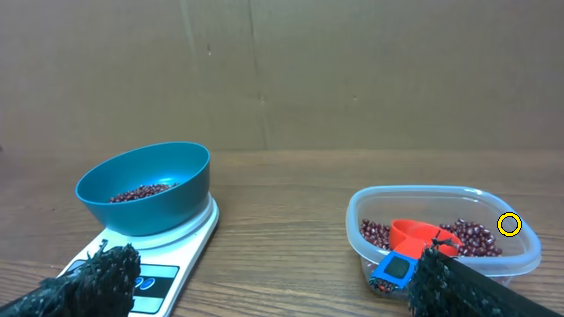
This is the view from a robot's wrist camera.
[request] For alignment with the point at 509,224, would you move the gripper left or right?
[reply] right
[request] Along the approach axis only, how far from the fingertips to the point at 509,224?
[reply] about 151 millimetres
